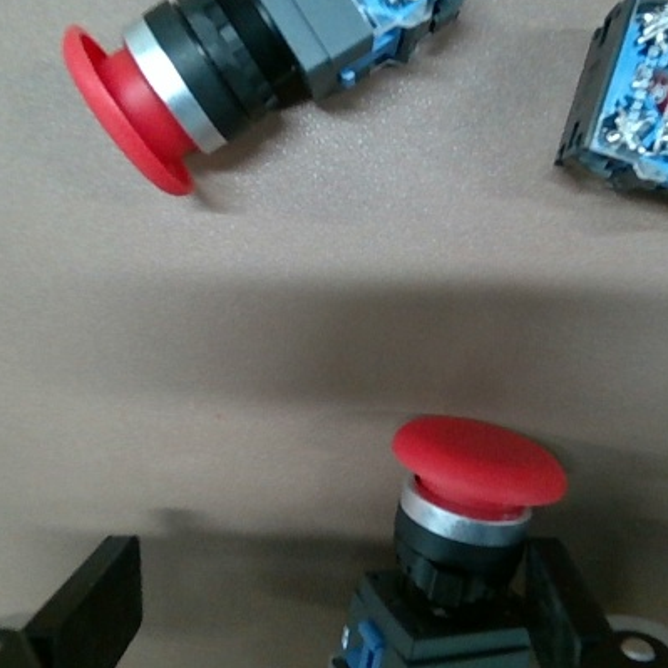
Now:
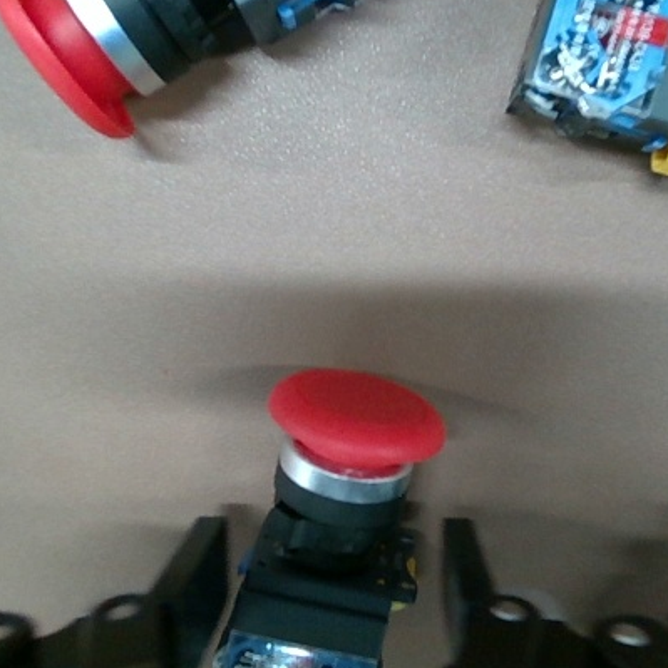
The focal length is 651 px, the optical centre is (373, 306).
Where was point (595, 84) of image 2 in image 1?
[651, 148]
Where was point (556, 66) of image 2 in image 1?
[613, 129]
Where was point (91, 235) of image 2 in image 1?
[146, 283]
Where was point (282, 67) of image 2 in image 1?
[335, 120]
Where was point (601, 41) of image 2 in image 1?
[659, 107]
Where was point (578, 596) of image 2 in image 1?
hidden
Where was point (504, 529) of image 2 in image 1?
hidden
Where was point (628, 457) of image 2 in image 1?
out of view
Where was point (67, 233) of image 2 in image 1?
[123, 281]
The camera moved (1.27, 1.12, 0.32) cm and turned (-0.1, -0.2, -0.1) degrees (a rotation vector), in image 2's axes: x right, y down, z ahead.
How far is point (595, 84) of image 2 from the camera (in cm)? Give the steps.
In image 1: (651, 148)
Lens distortion: small
With the camera's turn undone = (651, 148) rotated by (0.1, 0.2, 0.1) degrees = (654, 147)
Parallax in y = 147 − 84 = 63 px
Pixels from centre = 147 − 306 = -159 px
Depth = (focal length × move down − pixels from centre × move ahead) ÷ parallax = (651 × 1.12 − (-159) × 0.32) ÷ 63 = (729.12 − (-50.88)) ÷ 63 = 780 ÷ 63 = 12.4 cm
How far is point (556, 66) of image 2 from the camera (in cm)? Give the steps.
In image 1: (613, 129)
Lens distortion: small
With the camera's turn undone = (613, 129) rotated by (0.1, 0.2, 0.1) degrees = (616, 128)
Parallax in y = 128 − 66 = 62 px
Pixels from centre = 128 − 306 = -178 px
Depth = (focal length × move down − pixels from centre × move ahead) ÷ parallax = (651 × 1.12 − (-178) × 0.32) ÷ 62 = (729.12 − (-56.96)) ÷ 62 = 786.08 ÷ 62 = 12.7 cm
